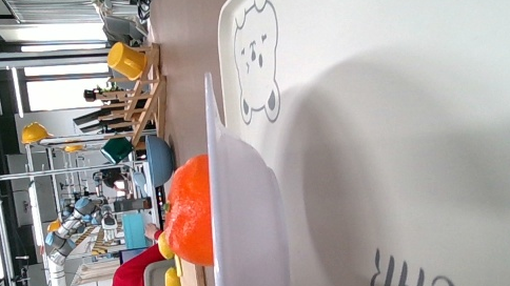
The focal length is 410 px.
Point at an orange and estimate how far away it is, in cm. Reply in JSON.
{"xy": [189, 233], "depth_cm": 24.2}
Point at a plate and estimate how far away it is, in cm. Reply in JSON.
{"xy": [252, 272], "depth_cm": 17.3}
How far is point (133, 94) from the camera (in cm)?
112.3
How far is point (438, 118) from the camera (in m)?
0.160
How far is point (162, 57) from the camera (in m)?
0.956
